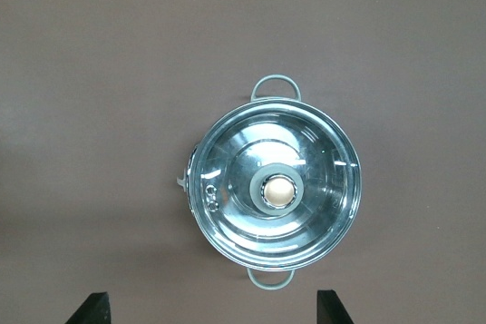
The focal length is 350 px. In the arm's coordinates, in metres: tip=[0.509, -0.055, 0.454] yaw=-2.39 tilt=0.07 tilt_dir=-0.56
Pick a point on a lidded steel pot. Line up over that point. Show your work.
Lidded steel pot: at (276, 193)
Spot straight below the gripper: (232, 195)
Error right in the picture: about 0.057 m
Error up in the picture: about 0.015 m
Picture right, in the arm's axes = (cos(yaw), sin(yaw)) = (cos(-2.39), sin(-2.39)) = (-0.731, -0.683)
Picture up, in the arm's axes = (-sin(yaw), cos(yaw)) = (0.683, -0.731)
Move = error right * picture right + error up * picture up = 0.057 * (-0.731, -0.683) + 0.015 * (0.683, -0.731) = (-0.031, -0.050) m
New position = tip + move = (0.509, -0.055) + (-0.031, -0.050) = (0.478, -0.105) m
Distance to move = sqrt((-0.031)^2 + (-0.050)^2) = 0.059 m
Already lined up (within 0.02 m)? 0.059 >= 0.02, so no
